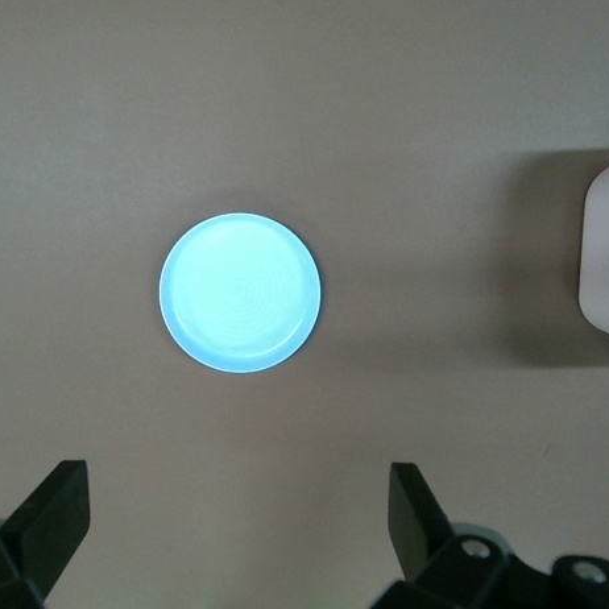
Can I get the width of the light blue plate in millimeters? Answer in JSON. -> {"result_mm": 185}
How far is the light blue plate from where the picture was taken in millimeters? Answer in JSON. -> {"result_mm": 603}
